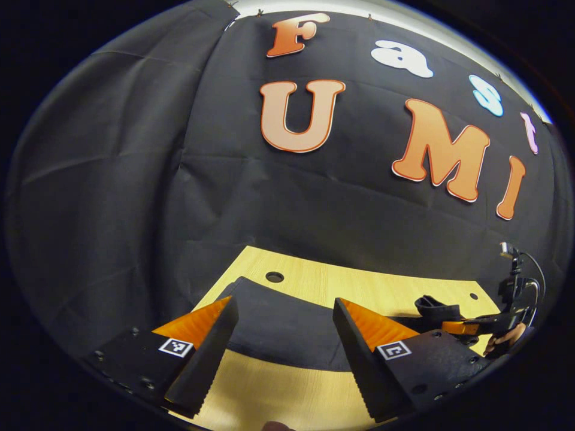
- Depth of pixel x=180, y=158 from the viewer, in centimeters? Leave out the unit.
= 62.9
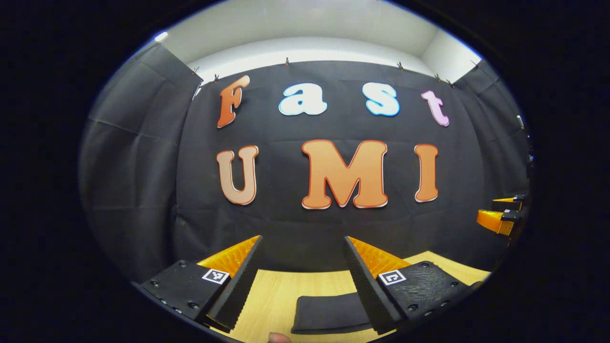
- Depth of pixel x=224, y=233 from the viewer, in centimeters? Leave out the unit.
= 58.2
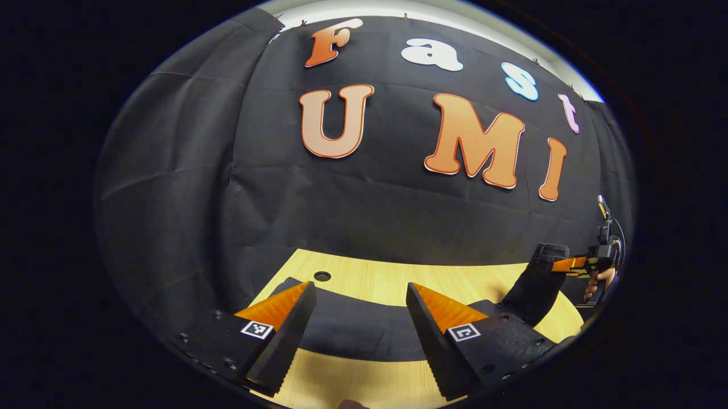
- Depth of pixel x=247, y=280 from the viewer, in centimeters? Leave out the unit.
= 75.2
